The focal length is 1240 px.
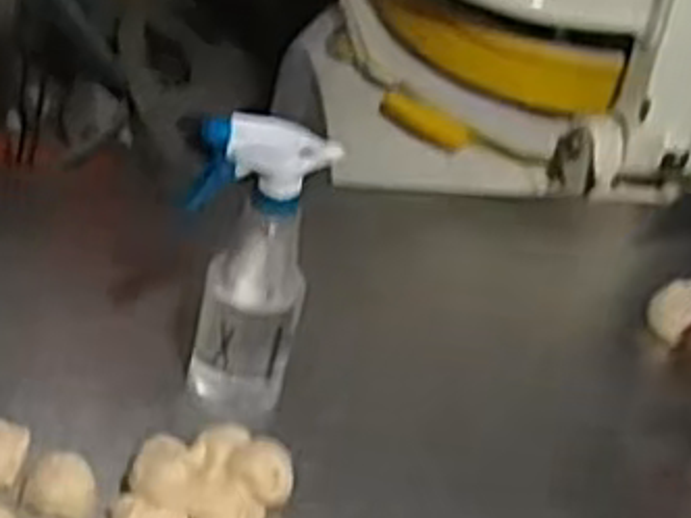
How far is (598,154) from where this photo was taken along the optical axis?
44.78 inches

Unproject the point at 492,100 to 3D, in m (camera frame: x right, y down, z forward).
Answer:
(0.133, -0.149, 1.220)

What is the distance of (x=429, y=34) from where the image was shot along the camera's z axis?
122.7 cm

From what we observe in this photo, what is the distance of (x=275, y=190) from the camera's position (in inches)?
29.99

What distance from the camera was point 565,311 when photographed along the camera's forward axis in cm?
111.6

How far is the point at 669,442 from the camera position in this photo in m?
0.953

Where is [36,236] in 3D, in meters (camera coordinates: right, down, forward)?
(-0.254, -0.019, 0.992)

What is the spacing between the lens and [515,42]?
1191 mm

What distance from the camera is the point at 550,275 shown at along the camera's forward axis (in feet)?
3.655

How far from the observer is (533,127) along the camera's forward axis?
121.1 centimetres

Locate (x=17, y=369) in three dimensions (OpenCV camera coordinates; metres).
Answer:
(-0.239, 0.081, 0.875)

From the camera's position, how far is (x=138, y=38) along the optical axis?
6.945 feet
